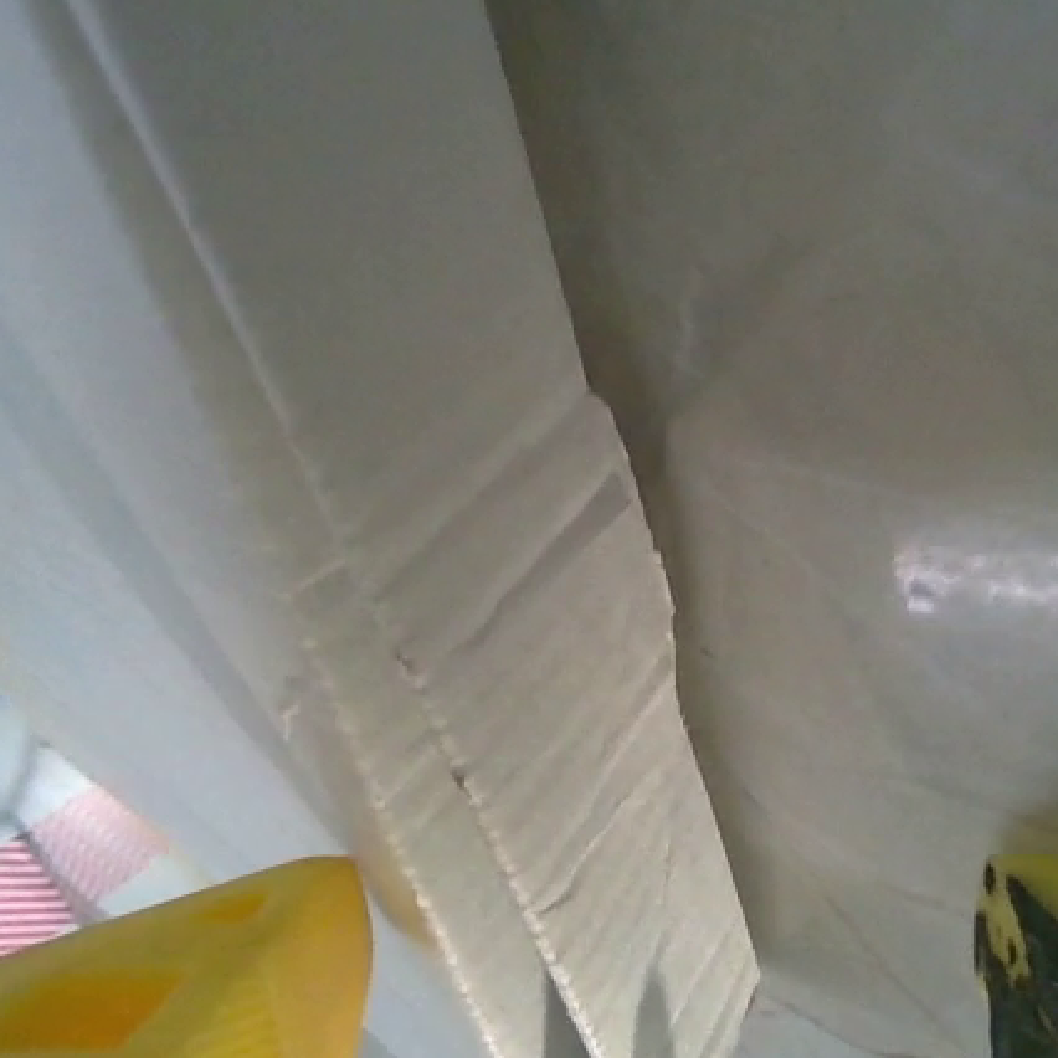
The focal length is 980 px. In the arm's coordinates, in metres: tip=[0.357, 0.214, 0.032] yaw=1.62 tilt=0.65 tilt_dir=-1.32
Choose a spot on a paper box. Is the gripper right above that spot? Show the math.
Paper box: at (542, 686)
Where the gripper would land: (780, 777)
Offset right in the picture ~ -0.010 m
Offset up in the picture ~ 0.026 m
Picture right, in the arm's axes = (cos(yaw), sin(yaw)) = (cos(1.62), sin(1.62)) = (-0.049, 0.999)
Picture up, in the arm's axes = (-sin(yaw), cos(yaw)) = (-0.999, -0.049)
Move = offset right * picture right + offset up * picture up = -0.010 * (-0.049, 0.999) + 0.026 * (-0.999, -0.049) = (-0.025, -0.011) m
Target = tip + move = (0.357, 0.214) + (-0.025, -0.011) = (0.332, 0.203) m
Distance to move = sqrt((-0.025)**2 + (-0.011)**2) = 0.027 m
Lined up (within 0.02 m)? 0.027 >= 0.02, so no
